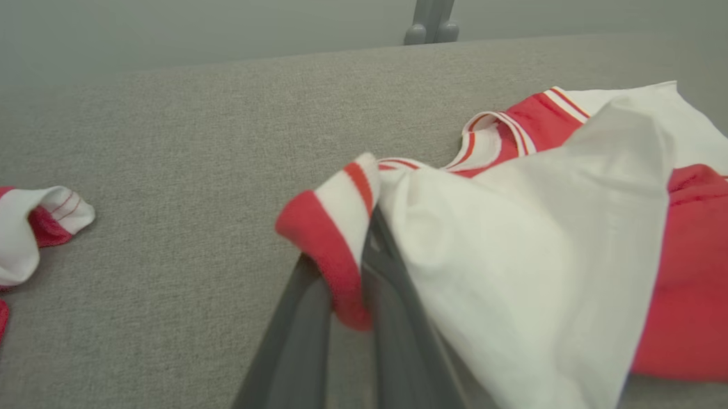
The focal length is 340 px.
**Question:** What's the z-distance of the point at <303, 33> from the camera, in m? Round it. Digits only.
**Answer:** 0.56

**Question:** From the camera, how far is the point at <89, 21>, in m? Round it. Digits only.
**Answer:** 0.45

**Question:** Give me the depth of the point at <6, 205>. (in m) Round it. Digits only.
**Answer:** 0.15

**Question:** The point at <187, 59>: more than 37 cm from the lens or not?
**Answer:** yes

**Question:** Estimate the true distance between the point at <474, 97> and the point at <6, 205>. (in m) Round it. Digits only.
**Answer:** 0.31

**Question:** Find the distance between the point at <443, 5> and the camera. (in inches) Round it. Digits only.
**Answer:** 24

